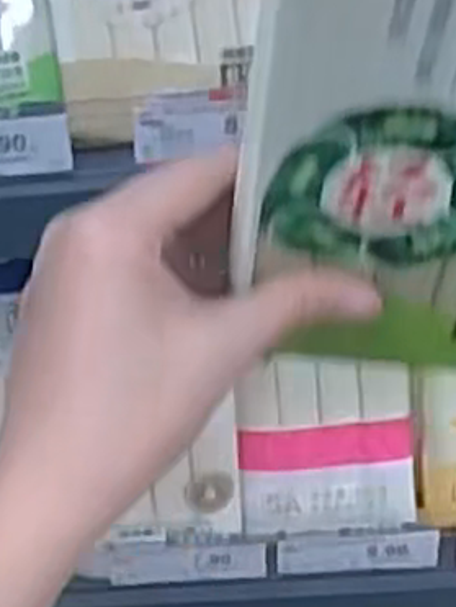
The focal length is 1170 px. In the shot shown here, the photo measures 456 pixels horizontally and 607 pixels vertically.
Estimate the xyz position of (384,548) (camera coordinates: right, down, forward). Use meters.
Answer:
(0.100, 0.157, 0.758)

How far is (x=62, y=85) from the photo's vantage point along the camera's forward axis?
0.595 meters

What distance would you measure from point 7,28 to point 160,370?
31.0cm

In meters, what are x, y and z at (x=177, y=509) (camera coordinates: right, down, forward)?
(-0.032, 0.132, 0.744)

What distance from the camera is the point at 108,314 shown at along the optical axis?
0.352 meters

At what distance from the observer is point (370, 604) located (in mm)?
800

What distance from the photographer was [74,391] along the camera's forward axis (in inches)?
13.80

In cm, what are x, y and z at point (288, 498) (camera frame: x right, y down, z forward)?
(3.9, 12.8, 77.0)

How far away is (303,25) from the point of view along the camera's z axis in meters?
0.301

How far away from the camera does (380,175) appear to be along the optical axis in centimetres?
35.4

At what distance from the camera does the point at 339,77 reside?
1.044 feet

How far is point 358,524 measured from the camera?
78.3 cm

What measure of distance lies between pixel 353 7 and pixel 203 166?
0.272 feet

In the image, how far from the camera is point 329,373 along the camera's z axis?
2.485 ft

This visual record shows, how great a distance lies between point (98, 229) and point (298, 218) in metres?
0.062
